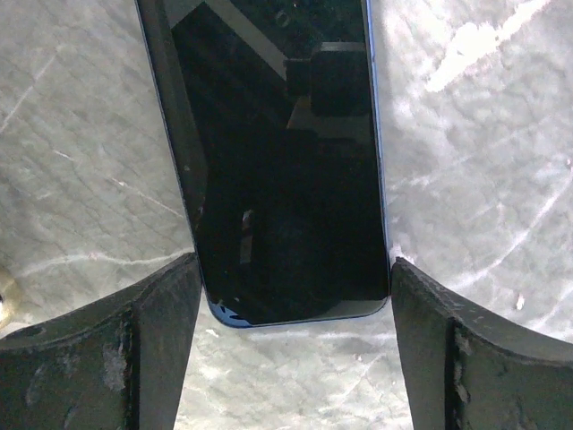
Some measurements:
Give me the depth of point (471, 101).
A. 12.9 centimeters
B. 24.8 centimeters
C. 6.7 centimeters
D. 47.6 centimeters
A

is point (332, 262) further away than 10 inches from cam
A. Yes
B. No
B

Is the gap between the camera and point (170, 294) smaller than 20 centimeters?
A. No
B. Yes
B

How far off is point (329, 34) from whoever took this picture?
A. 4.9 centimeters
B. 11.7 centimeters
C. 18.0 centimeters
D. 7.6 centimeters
B

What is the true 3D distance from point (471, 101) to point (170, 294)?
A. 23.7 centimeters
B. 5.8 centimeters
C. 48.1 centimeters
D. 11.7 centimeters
D

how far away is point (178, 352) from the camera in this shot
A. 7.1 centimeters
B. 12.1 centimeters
B

